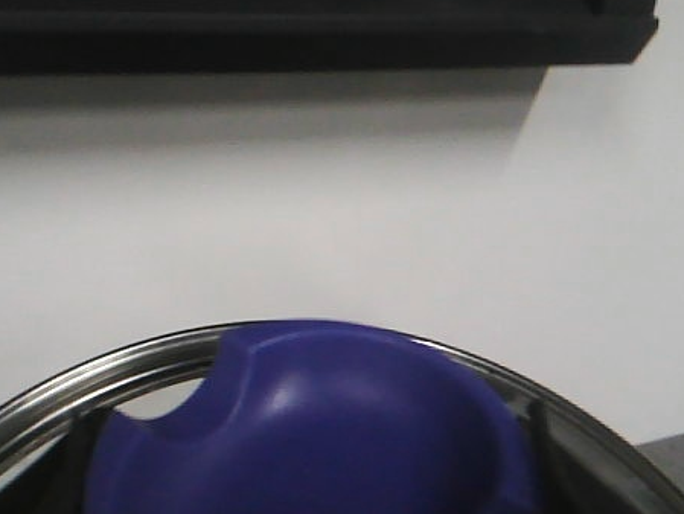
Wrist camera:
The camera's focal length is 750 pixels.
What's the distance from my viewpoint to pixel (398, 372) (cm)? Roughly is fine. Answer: Around 12 cm.
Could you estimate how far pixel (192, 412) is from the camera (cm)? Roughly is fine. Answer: 11 cm or so.
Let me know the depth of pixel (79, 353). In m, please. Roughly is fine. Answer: About 0.39 m from the camera.
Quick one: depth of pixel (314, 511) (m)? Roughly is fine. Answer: Estimated at 0.11 m.
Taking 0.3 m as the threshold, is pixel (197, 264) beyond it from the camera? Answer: Yes
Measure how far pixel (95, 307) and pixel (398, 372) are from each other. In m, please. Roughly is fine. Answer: I'd say 0.29 m.
